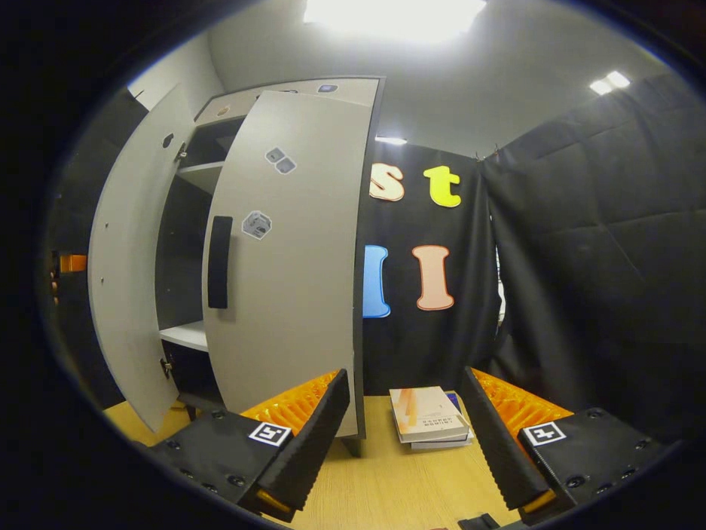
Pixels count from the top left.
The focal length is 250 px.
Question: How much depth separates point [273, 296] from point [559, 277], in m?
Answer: 0.208

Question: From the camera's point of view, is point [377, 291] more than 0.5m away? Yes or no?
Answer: yes

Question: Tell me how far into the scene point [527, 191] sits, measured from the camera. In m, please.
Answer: 0.738

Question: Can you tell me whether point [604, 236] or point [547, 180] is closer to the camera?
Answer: point [604, 236]

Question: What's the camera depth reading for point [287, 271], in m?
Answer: 0.383

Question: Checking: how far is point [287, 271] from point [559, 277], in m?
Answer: 0.822

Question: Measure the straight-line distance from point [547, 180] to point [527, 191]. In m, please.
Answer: 0.115

